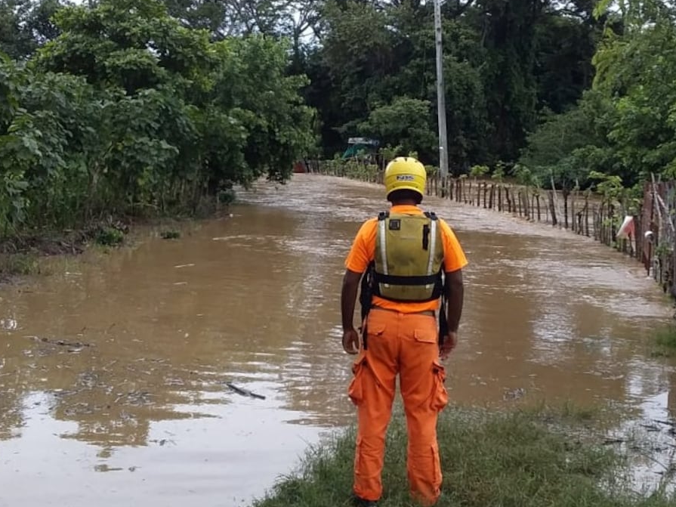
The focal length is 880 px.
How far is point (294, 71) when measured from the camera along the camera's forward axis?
52748 mm

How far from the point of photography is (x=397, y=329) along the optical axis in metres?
4.20

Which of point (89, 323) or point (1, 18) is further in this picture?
point (1, 18)

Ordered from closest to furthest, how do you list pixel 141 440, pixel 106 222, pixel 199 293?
1. pixel 141 440
2. pixel 199 293
3. pixel 106 222

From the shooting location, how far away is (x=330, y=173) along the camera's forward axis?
155 feet

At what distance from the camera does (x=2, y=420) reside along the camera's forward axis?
5.75m

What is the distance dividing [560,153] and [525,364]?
98.6ft

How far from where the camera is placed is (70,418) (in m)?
5.79

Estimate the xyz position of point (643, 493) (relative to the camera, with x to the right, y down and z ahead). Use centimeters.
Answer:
(155, 122, 444)

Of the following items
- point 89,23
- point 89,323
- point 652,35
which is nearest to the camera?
point 652,35

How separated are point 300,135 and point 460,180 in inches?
335

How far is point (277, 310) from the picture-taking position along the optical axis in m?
9.86

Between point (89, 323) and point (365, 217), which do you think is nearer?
point (89, 323)

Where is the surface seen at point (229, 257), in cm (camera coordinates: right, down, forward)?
(-174, 6, 1426)

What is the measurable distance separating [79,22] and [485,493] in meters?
16.7

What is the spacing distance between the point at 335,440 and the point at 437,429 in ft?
2.07

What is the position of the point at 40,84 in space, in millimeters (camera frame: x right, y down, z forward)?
(-4368, -2486, 13173)

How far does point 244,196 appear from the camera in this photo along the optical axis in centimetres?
3066

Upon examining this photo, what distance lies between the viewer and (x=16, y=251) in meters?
12.1

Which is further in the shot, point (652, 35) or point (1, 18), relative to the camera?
point (1, 18)

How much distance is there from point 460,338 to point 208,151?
502 inches

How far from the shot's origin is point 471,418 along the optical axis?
5.71 m

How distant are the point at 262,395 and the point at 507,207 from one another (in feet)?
65.8
